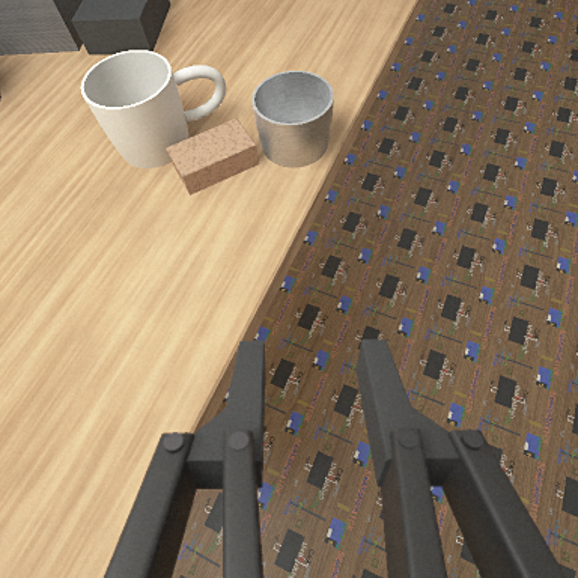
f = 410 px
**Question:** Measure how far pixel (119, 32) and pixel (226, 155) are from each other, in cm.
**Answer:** 23.0

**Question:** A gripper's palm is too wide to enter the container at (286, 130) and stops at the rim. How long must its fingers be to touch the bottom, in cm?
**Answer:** 4.7

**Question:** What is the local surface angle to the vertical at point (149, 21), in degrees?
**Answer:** 1

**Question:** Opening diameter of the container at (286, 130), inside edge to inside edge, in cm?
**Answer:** 6.3

